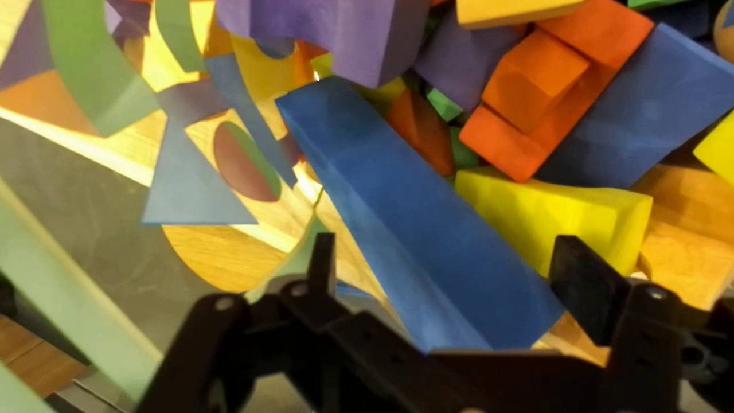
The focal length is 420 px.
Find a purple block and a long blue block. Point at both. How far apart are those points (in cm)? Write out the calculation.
Purple block: pixel (373, 39), depth ≈ 15.5 cm
Long blue block: pixel (424, 213), depth ≈ 17.6 cm
Difference in the image plane ≈ 6.8 cm
Depth difference = 17.6 - 15.5 = 2.1 cm
Straight-line distance = sqrt(difference in the image plane^2 + depth difference^2) = sqrt(6.8^2 + 2.1^2) = 7.1 cm
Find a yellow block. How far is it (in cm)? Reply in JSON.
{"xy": [556, 218], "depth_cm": 17.3}
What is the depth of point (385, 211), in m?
0.176
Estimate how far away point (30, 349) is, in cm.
196.8
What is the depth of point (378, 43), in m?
0.155
